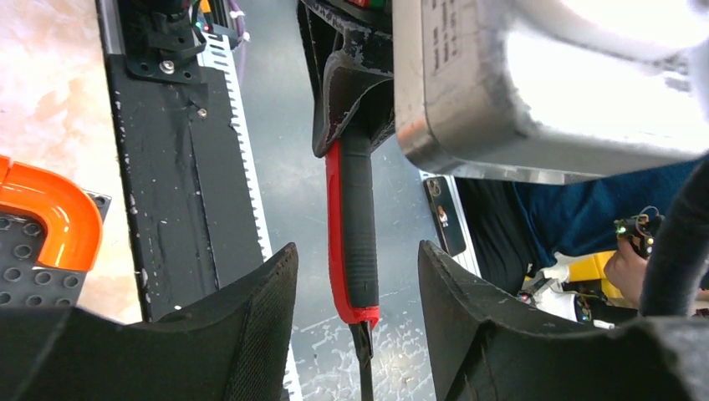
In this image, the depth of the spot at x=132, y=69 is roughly 33.5 centimeters.
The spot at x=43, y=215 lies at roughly 24.8 centimeters from the camera.
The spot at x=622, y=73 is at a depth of 4.2 centimeters.
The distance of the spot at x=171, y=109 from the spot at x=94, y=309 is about 19.5 centimeters.
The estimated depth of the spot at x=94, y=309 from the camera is 27.6 centimeters.
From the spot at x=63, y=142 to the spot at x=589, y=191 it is 99.2 centimeters.
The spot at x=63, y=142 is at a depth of 29.0 centimeters.
